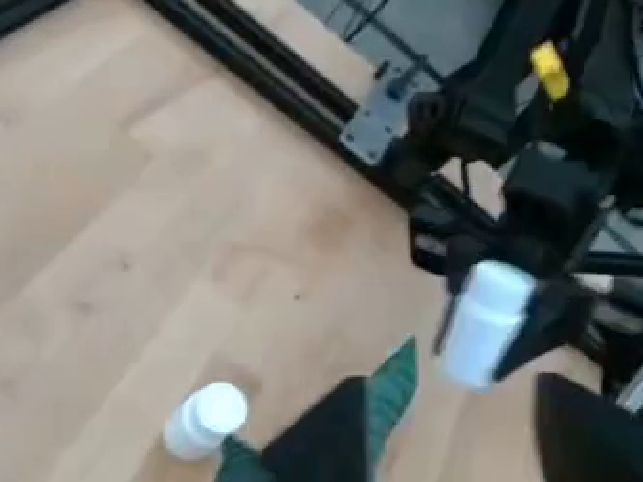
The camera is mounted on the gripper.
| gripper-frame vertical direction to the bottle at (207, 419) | Down |
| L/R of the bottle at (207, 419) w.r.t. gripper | Left |
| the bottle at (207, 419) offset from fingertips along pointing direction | 10.0 in |
